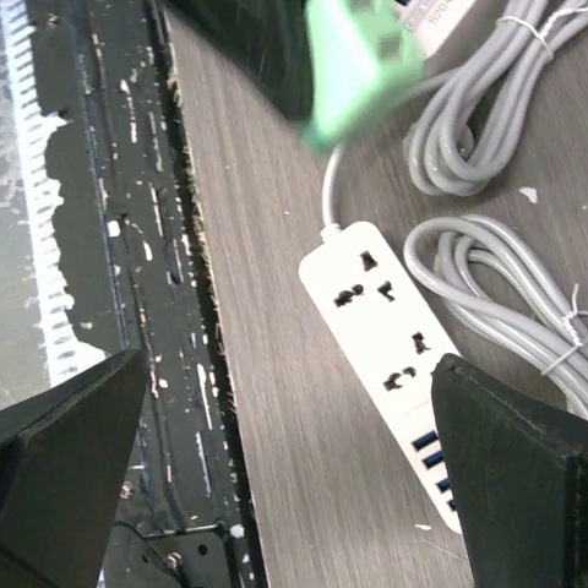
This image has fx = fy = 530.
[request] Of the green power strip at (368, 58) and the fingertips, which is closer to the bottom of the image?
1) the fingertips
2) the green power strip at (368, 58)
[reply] 1) the fingertips
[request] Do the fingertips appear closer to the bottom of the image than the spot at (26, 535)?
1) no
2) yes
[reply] 1) no
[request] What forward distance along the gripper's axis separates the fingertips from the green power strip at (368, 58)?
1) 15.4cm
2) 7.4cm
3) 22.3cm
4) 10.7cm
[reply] 2) 7.4cm
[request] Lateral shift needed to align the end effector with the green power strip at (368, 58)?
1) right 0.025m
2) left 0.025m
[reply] 1) right 0.025m
